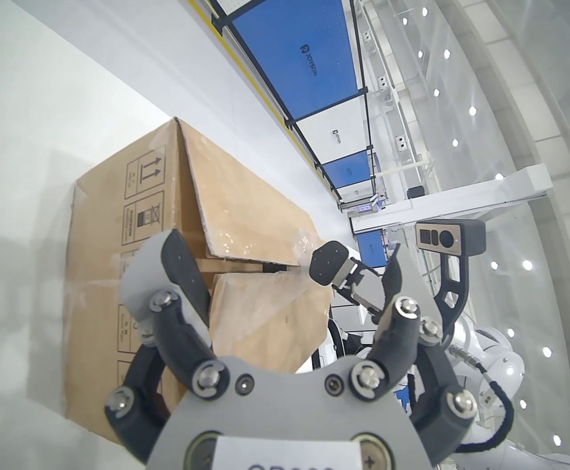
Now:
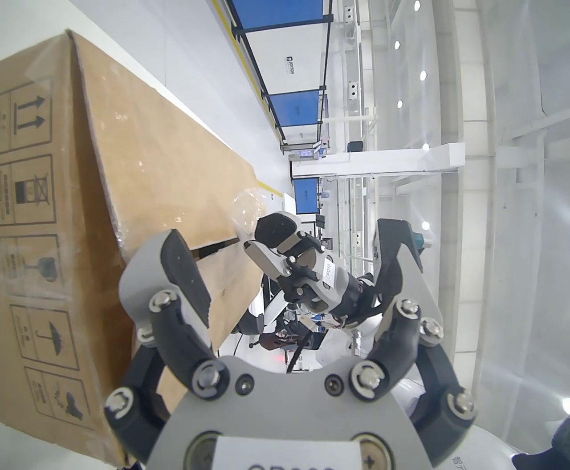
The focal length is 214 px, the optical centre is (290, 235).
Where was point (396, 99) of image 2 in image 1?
[449, 139]
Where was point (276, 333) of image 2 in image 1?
hidden
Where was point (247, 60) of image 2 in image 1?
[299, 142]
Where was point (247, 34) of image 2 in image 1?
[297, 122]
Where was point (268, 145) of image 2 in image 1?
[327, 207]
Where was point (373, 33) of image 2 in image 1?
[409, 90]
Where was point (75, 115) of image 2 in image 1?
[180, 165]
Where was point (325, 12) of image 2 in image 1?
[359, 87]
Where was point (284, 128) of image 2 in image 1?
[339, 189]
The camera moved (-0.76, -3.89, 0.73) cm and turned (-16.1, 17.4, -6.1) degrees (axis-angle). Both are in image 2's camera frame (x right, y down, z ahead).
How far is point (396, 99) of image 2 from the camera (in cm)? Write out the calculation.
Match in image 1: (449, 139)
Lens distortion: too large to triangulate
Depth by eye ≈ 662.9 cm
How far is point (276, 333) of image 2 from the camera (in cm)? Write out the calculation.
Match in image 1: hidden, so can't triangulate
Depth by eye ≈ 268.4 cm
